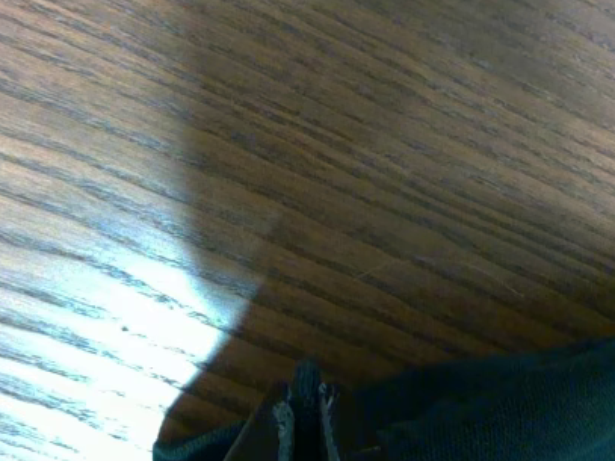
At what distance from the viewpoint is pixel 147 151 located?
12.6 centimetres

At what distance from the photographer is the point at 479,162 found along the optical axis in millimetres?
135

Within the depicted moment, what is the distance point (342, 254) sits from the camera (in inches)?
5.36

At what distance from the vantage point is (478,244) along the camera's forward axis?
139 mm

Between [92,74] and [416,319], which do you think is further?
[416,319]

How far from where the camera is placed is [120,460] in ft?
0.467

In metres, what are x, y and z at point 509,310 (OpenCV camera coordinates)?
(0.060, 0.024, 0.144)

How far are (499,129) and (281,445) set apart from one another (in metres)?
0.103

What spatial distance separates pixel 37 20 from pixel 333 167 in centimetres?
8.0

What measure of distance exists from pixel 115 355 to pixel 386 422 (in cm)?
7.8

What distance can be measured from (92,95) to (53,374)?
76 millimetres

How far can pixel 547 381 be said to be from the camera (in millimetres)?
136

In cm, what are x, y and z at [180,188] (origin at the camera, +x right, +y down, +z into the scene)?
(-3.3, -1.1, 12.8)

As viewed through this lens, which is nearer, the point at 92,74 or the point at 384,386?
the point at 92,74

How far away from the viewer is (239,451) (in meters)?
0.067

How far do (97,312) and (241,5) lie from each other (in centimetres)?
8.8

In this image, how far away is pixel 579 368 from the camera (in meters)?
0.137

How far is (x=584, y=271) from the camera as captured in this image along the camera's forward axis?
144 millimetres

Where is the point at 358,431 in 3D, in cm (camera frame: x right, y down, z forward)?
(0.8, 3.0, 7.2)

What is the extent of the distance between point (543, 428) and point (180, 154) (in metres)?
0.123
